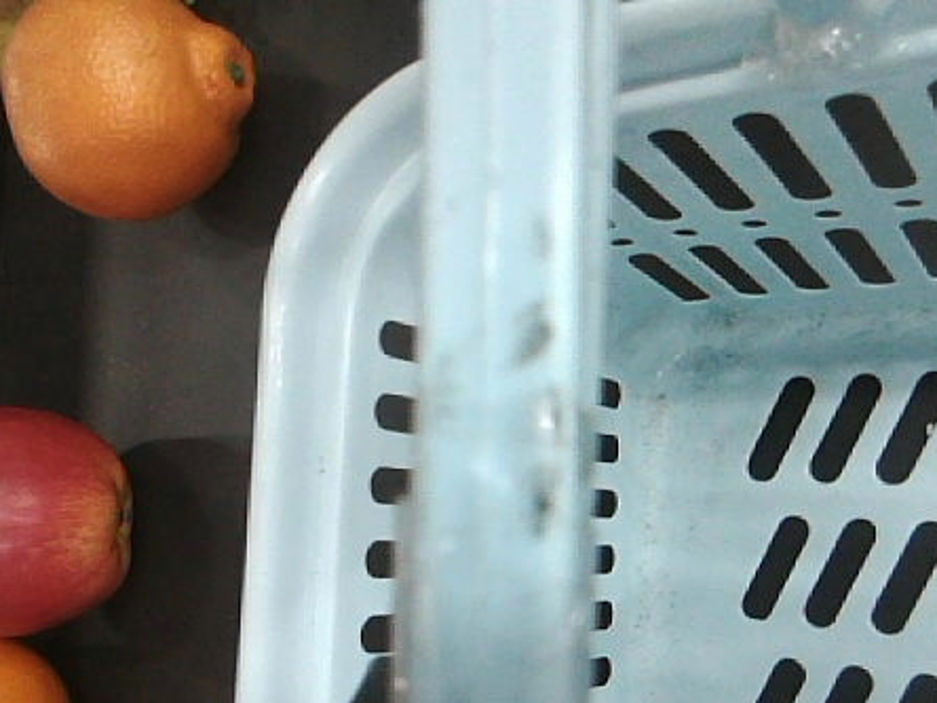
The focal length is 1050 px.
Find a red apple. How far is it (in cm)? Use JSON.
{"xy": [7, 511], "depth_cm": 38.9}
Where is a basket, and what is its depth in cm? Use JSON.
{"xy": [878, 528], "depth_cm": 28.5}
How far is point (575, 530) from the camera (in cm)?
7.1
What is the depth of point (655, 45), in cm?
18.3
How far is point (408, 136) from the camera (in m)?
0.203
